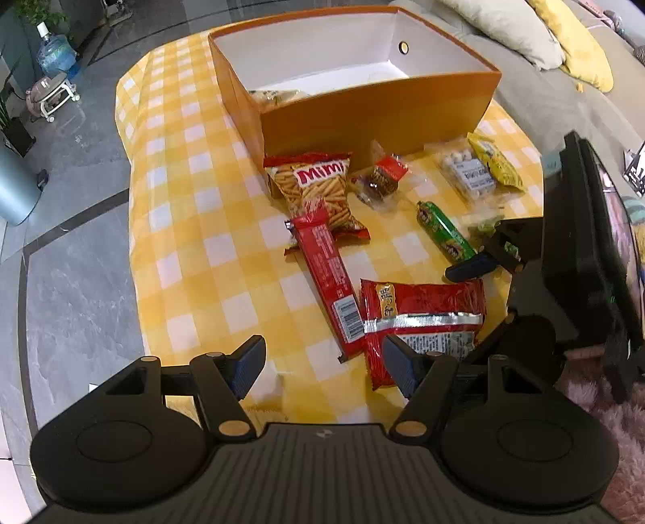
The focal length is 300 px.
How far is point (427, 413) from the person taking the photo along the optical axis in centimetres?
6.5

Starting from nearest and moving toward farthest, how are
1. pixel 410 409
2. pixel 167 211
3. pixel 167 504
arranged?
pixel 167 504, pixel 410 409, pixel 167 211

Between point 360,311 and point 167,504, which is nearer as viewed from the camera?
point 167,504

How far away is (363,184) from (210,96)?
0.285 metres

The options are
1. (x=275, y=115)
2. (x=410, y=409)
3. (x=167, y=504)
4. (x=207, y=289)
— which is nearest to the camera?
(x=167, y=504)

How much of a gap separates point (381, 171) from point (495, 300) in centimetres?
16.7

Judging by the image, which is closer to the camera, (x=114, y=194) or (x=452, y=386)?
(x=452, y=386)

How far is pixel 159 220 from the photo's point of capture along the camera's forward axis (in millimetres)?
282

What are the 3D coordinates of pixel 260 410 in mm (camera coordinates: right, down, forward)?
(-51, 114, 221)

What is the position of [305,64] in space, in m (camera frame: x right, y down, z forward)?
(-0.027, -0.305, 0.372)

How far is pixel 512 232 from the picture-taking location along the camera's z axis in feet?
0.647

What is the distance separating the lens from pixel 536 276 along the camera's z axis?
0.496ft

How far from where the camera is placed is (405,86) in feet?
0.744

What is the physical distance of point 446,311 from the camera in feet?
0.760

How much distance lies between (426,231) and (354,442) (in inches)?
10.49

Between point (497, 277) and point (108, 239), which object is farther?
point (108, 239)

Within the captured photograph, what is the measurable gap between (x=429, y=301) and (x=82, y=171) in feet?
4.106

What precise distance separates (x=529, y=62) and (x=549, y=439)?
885mm

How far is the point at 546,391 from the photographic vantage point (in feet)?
0.203

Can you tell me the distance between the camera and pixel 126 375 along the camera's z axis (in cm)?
7.6

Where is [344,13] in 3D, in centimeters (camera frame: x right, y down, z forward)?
(2.9, -36.3, 30.9)

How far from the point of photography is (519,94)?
493 mm

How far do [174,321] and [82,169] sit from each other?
43.00 inches
